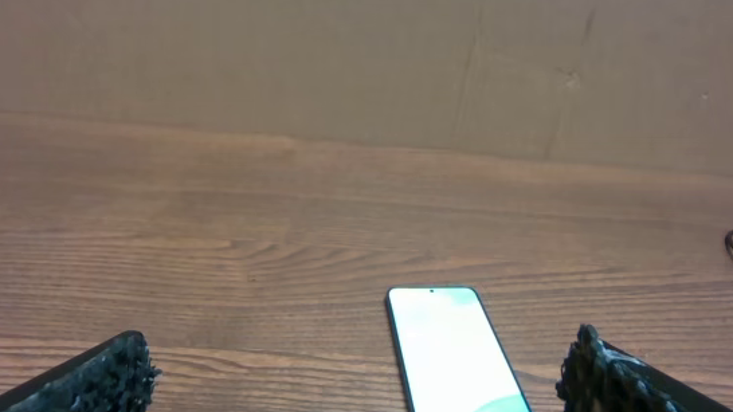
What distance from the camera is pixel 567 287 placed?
390 millimetres

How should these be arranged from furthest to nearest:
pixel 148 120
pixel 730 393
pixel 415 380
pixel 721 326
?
1. pixel 148 120
2. pixel 721 326
3. pixel 730 393
4. pixel 415 380

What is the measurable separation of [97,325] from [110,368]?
0.266m

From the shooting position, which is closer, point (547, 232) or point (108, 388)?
point (108, 388)

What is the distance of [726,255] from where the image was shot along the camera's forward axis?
1.508 ft

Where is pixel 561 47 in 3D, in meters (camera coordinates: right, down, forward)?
(0.249, -0.202, 0.552)

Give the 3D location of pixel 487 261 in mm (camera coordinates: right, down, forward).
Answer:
(114, 52, 412)

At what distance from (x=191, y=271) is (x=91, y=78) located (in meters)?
0.348

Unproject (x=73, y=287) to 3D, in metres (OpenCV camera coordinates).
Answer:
(-0.223, 0.062, 0.329)

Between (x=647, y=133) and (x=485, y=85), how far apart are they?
25.6 cm

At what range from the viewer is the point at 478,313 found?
341mm

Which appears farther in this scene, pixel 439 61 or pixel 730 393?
pixel 439 61

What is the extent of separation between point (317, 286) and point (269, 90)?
0.308m

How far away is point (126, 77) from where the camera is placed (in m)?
0.544

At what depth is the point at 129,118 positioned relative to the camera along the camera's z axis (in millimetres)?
571

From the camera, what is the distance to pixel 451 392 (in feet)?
0.911

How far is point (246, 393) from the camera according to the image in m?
0.269

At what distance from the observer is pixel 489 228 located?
18.13 inches

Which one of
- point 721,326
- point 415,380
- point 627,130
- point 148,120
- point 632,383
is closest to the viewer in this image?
point 632,383

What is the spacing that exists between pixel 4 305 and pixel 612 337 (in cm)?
45.5

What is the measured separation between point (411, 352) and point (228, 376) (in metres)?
0.122

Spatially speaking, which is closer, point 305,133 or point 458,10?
point 458,10

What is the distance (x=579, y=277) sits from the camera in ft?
1.330
